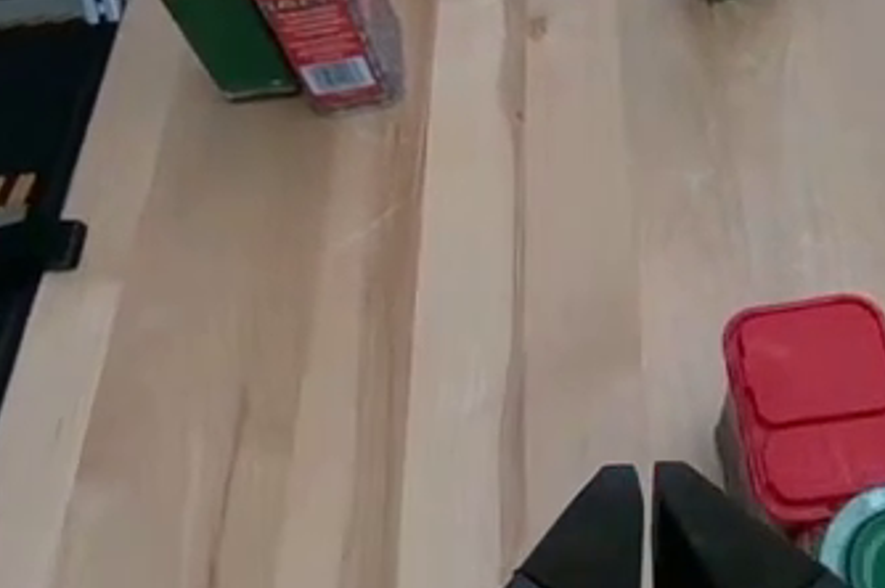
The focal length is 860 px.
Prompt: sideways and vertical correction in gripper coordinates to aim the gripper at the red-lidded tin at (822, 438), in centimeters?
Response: 6.1 right and 4.9 down

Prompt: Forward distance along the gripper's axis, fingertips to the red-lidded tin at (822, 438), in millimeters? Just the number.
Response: 114

